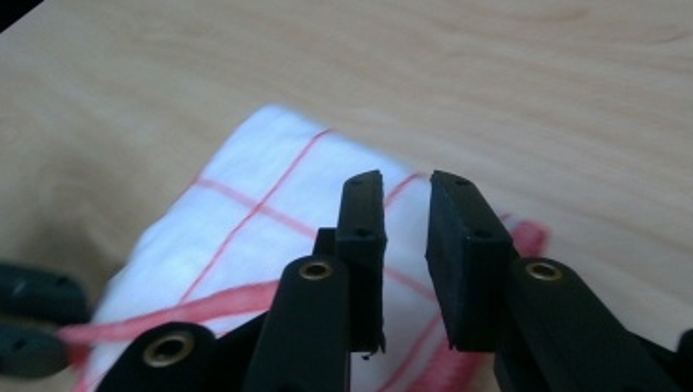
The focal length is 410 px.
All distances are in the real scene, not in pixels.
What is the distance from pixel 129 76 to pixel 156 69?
0.023 m

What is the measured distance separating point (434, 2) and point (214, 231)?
6.72 inches

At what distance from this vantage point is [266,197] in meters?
0.165

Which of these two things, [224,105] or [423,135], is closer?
[423,135]

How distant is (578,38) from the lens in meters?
0.180

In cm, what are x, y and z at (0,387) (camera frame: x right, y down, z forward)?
(-15.0, 8.3, 18.7)

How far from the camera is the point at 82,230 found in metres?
0.225

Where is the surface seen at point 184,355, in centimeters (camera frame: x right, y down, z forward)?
(-2.2, 2.2, 5.7)

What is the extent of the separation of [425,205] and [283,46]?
0.529 ft

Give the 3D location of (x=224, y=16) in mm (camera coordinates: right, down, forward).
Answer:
(-87, -129, 296)

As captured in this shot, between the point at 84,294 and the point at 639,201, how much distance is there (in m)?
0.206

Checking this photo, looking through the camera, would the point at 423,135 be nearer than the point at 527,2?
Yes

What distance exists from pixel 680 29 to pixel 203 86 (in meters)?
0.248

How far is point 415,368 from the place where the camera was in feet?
0.401

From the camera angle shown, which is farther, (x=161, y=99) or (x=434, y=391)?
(x=161, y=99)

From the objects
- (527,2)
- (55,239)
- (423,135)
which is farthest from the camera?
(55,239)

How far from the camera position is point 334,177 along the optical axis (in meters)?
0.157

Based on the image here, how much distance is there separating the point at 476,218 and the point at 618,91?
12.7cm

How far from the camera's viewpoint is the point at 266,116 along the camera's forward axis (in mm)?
193

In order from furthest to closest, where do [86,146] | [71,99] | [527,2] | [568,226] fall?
1. [71,99]
2. [86,146]
3. [527,2]
4. [568,226]

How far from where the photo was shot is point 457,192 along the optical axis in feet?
0.285

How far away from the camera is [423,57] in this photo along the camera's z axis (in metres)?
0.207

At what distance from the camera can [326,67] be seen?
0.748 ft
